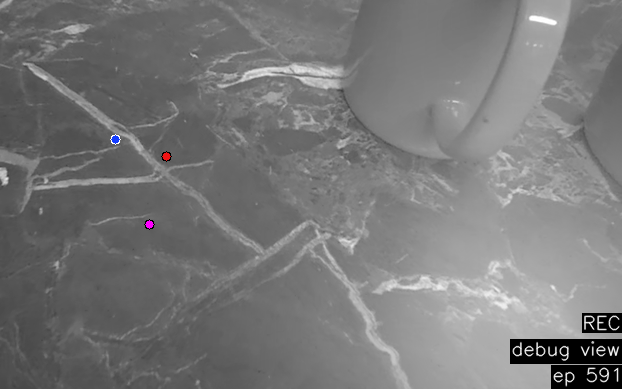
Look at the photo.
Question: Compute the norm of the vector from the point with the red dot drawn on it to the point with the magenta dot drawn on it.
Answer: About 3.2 centimetres.

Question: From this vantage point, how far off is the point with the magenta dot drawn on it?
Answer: About 19.7 centimetres.

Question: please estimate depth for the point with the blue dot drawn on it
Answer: About 21.5 centimetres.

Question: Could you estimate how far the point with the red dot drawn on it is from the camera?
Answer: About 21.6 centimetres.

